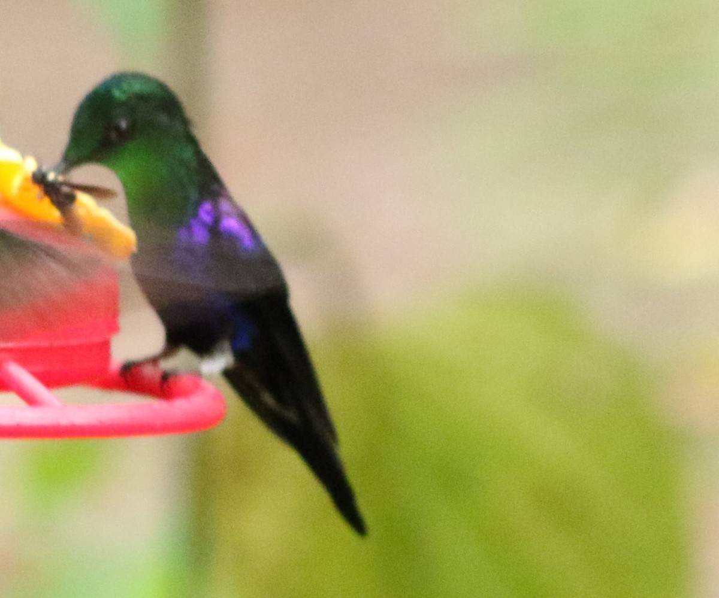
1. Can the hand, opened 8cm, get around the hummingbird located at x=209, y=267?
yes
2. Work out how far the hummingbird located at x=209, y=267 is from the camera's viewpoint. Use cm.
21.8cm
